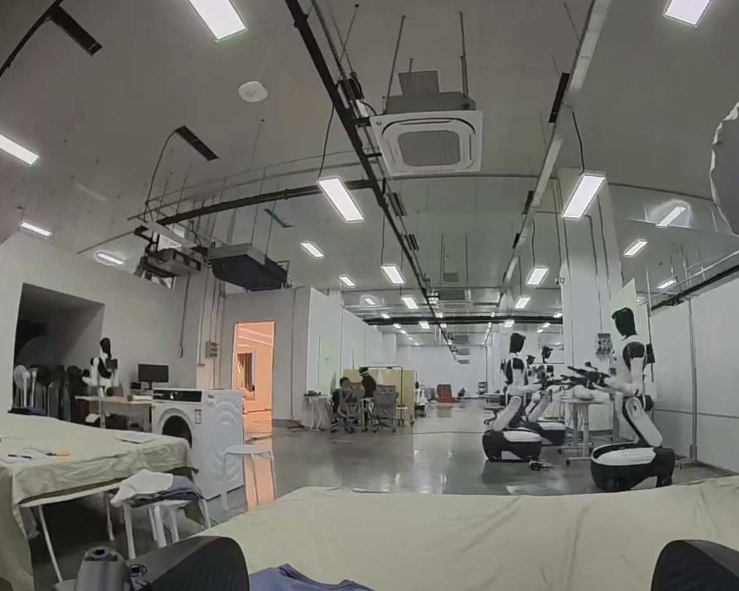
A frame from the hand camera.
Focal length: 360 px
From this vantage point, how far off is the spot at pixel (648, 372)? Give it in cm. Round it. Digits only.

365

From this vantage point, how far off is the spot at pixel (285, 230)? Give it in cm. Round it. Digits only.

992

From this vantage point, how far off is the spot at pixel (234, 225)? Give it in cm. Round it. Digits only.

853

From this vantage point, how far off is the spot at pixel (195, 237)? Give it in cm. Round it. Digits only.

770

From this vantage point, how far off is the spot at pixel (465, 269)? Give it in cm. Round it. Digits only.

945

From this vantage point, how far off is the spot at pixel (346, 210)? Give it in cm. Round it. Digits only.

536

